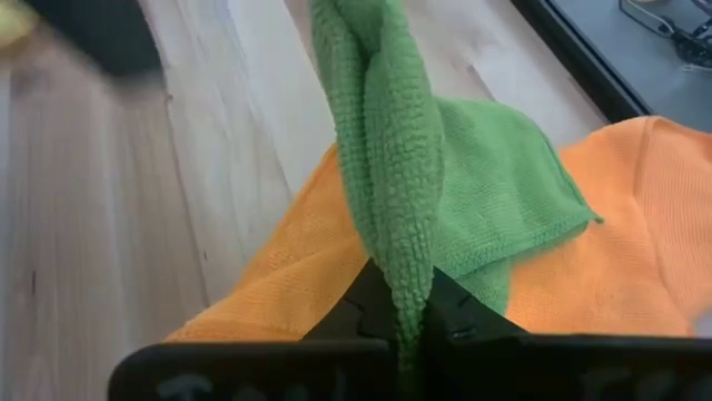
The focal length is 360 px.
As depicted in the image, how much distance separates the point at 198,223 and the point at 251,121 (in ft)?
0.239

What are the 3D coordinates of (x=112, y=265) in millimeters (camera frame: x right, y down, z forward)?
(-114, 29, 167)

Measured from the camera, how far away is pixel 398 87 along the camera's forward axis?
0.080 metres

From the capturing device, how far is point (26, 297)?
6.05 inches

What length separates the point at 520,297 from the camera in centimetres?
19.5

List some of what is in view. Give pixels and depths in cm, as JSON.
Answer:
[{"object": "green towel", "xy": [389, 156], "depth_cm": 8.1}]

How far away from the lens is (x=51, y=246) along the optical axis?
0.543 ft

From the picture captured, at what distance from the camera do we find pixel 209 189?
195mm

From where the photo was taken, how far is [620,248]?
21.7cm

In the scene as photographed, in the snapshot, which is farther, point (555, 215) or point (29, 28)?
point (29, 28)

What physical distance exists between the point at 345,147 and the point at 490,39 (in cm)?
29.0

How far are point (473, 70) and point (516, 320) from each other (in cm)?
19.7

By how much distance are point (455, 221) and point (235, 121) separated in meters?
0.144

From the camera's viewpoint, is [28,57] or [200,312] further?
[28,57]

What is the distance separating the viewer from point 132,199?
18.4cm

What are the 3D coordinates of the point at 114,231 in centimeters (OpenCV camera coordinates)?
(-11.8, 1.4, 17.4)

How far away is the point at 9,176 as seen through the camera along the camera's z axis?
0.177 m

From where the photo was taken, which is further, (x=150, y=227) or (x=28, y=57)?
(x=28, y=57)
